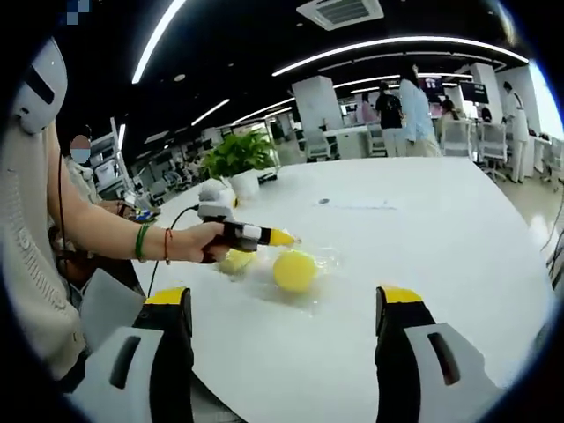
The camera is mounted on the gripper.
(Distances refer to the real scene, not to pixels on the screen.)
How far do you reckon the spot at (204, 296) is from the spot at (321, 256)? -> ~0.277m
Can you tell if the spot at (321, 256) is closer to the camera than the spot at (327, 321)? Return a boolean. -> false
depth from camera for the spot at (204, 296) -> ~0.357m
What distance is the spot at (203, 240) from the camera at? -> ~0.299m
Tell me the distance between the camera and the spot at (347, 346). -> ~0.191m
